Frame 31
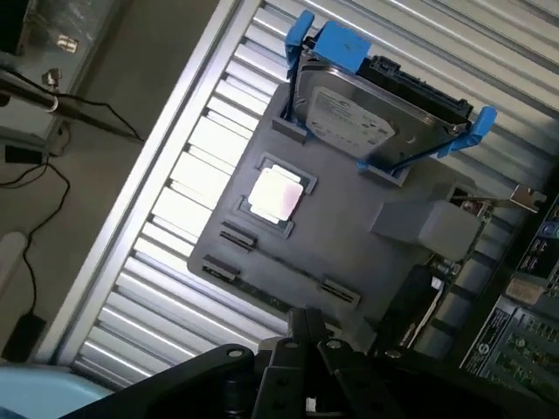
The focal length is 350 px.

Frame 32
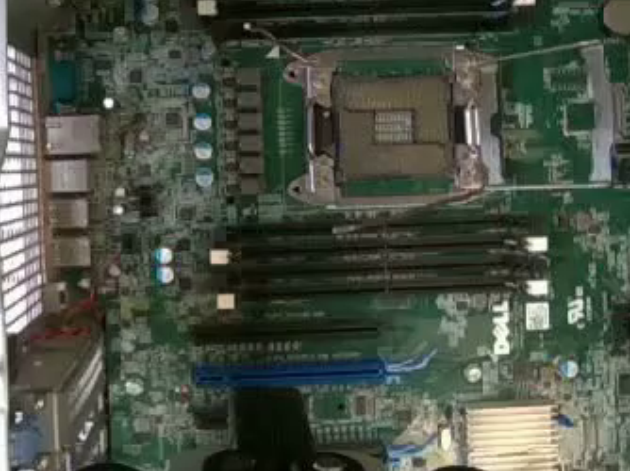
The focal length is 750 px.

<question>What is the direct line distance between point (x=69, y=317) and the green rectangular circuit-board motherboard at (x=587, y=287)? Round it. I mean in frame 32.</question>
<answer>~25 cm</answer>
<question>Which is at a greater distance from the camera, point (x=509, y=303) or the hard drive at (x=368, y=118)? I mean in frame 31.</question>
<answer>Point (x=509, y=303)</answer>
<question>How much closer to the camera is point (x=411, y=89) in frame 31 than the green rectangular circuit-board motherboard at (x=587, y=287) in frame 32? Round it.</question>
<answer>20 cm</answer>
